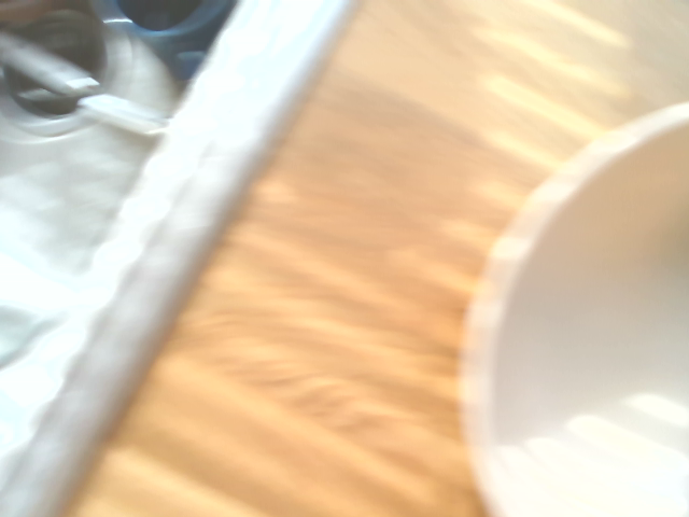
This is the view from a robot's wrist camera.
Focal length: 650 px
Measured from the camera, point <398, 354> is 32 cm away.
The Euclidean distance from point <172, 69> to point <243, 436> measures 30 cm.
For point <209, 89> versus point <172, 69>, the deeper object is point <172, 69>.
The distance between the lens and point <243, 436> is 31 cm.
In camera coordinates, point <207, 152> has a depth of 31 cm.
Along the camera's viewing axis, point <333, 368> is 32 cm out.
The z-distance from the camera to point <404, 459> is 32 cm.
